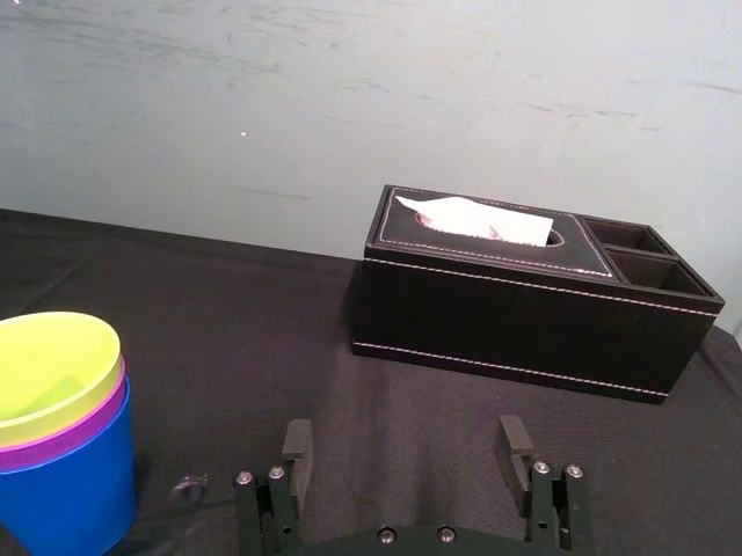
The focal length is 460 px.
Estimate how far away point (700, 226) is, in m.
0.670
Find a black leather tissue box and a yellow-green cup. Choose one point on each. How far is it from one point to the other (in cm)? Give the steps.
Black leather tissue box: pixel (528, 295), depth ≈ 30.8 cm
Yellow-green cup: pixel (52, 360), depth ≈ 19.8 cm
Gap across the image ≈ 24.6 cm
Depth gap = 30.8 - 19.8 = 11.0 cm
Straight-line distance = sqrt(gap across the image^2 + depth gap^2) = sqrt(24.6^2 + 11.0^2) = 26.9 cm
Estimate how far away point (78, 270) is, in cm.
40.9
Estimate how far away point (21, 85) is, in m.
0.691
